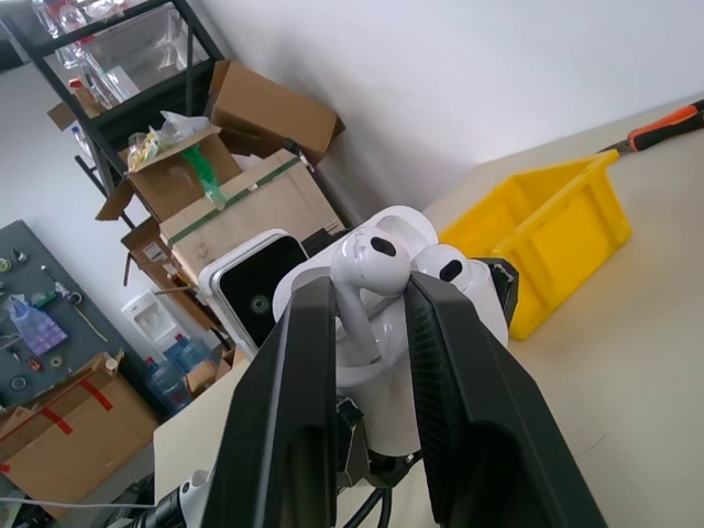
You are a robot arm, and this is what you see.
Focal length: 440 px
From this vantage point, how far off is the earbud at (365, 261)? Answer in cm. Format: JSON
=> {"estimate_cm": 9.5}
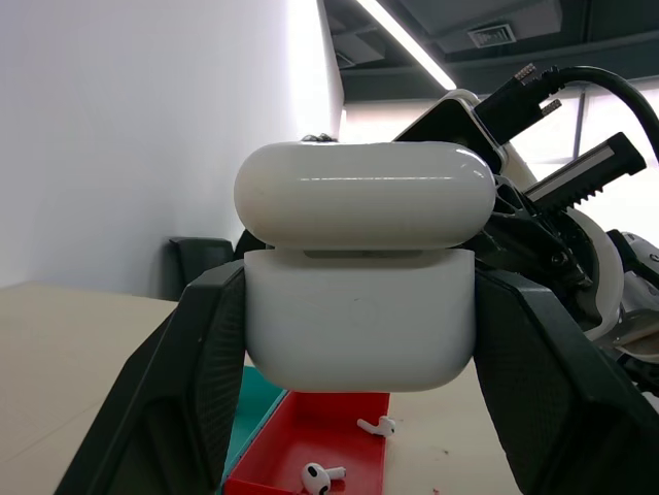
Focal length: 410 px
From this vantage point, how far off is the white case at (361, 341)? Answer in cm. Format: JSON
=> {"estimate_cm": 8.5}
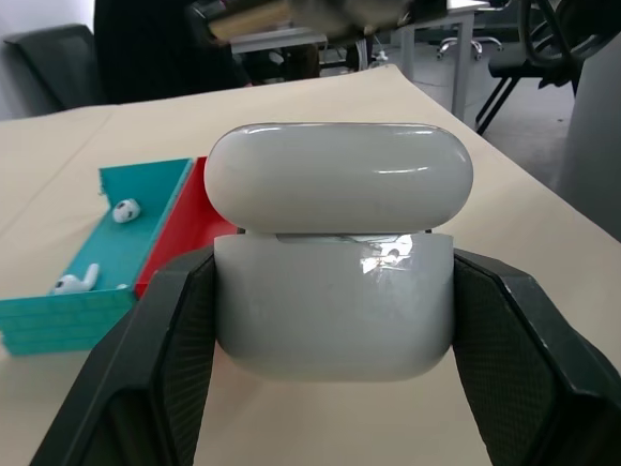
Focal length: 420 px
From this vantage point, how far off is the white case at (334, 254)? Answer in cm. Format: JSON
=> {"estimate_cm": 8.6}
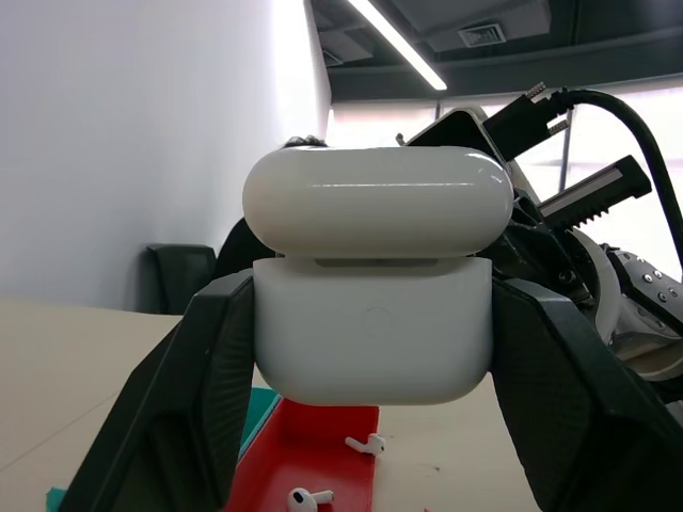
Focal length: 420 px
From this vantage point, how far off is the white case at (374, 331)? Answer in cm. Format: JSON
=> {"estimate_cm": 8.6}
